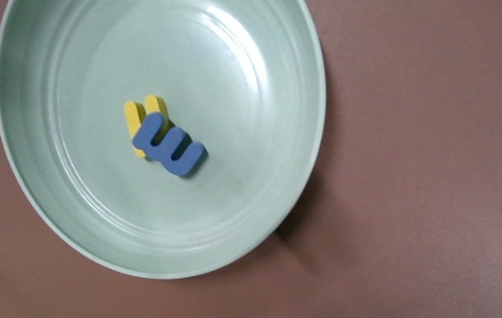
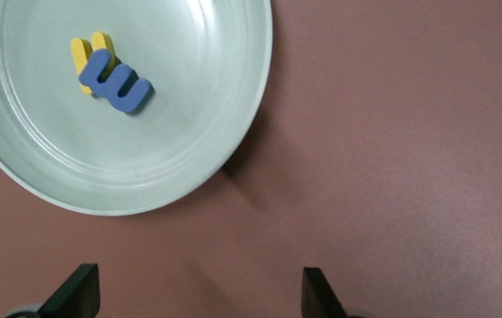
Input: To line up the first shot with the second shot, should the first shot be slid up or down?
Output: Up.
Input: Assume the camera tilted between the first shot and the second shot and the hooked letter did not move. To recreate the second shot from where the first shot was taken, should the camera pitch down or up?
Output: Down.
